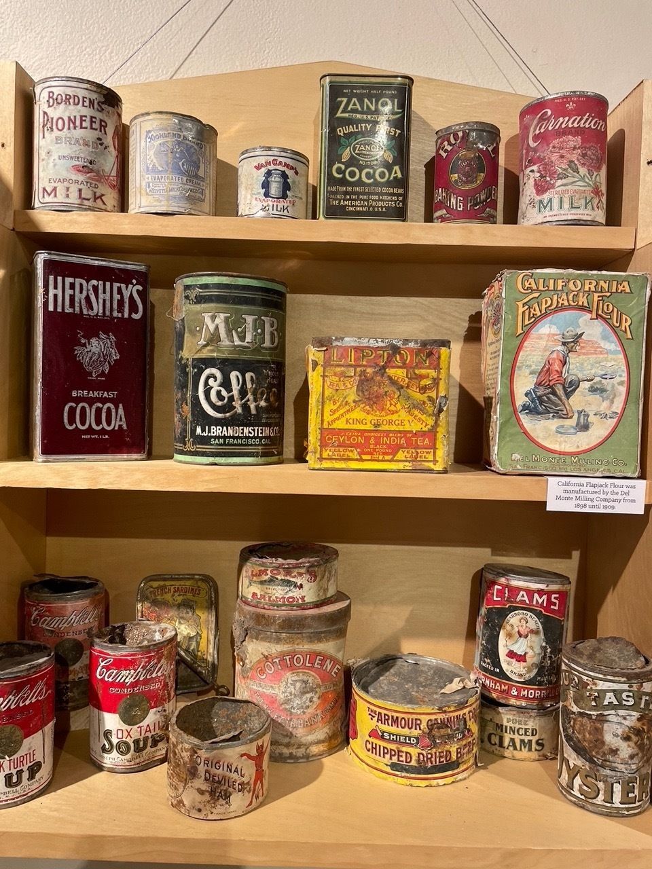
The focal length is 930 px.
[INFO] depth of the rusty can near x=295, y=673: 28.2 in
[INFO] the antique tin can near x=90, y=358 distance from lens: 28.6 in
[INFO] estimated depth of the campbell's condensed soup can near x=131, y=694: 27.2 in
[INFO] estimated 3D distance, the lipton tea tin near x=377, y=404 to the antique tin can near x=90, y=358: 8.9 in
[INFO] straight-line distance the rusty can near x=295, y=673 to the surface at x=59, y=546: 10.1 in
[INFO] range offset the surface at x=426, y=571 behind the lipton tea tin near x=377, y=404: 4.8 in
[INFO] distance from the campbell's condensed soup can near x=131, y=694 to the surface at x=195, y=349: 10.4 in
